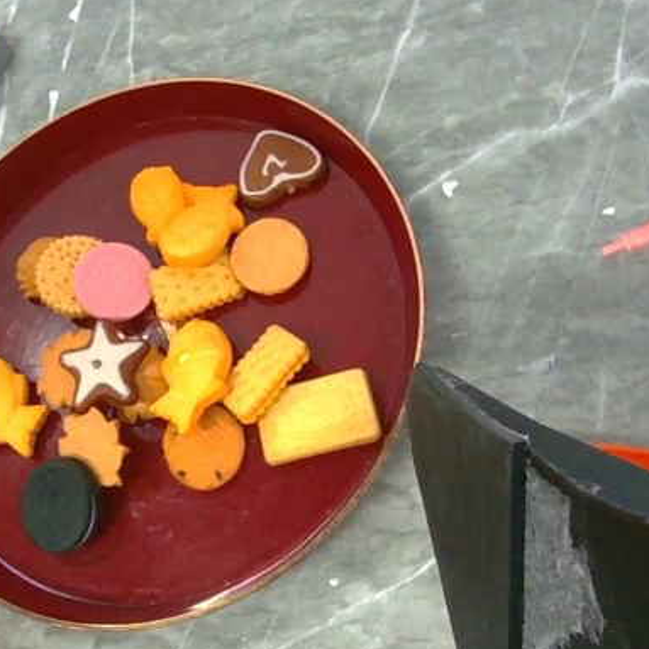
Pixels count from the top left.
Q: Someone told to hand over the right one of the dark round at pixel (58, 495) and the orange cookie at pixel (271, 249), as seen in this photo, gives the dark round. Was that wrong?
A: yes
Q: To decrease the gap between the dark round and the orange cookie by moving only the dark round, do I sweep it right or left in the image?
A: right
